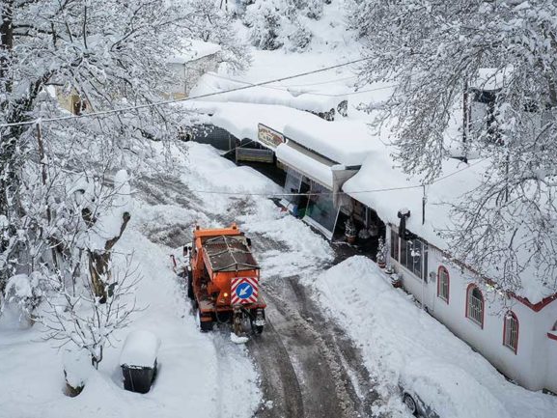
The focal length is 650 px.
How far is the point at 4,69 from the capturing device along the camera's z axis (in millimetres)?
16617

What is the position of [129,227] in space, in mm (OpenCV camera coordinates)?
(-5891, 727, 25476)

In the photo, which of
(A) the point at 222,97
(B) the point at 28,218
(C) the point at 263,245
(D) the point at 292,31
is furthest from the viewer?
(D) the point at 292,31

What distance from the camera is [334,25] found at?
51.6m

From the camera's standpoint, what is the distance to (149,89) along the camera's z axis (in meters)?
17.7

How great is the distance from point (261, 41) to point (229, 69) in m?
9.77

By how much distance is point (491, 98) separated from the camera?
752 inches

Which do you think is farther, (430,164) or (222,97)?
(222,97)

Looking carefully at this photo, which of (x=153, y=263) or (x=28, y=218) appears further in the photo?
(x=153, y=263)

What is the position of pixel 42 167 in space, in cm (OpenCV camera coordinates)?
(-525, -93, 1425)

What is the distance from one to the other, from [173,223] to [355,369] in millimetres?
11931

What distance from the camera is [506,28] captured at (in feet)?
40.7

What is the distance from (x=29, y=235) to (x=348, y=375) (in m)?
8.65

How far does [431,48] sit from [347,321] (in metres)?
8.09

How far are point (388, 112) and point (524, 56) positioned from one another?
4.26 meters

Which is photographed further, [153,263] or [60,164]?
[153,263]

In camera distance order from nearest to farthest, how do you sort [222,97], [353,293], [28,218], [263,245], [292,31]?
[28,218] < [353,293] < [263,245] < [222,97] < [292,31]

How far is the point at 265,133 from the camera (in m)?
29.4

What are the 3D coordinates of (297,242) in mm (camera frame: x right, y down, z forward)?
(714, 1257, 24177)

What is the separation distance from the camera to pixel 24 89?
55.8ft

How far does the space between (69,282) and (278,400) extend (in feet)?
27.5

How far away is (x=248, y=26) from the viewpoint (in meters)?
55.6

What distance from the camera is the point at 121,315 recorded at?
678 inches
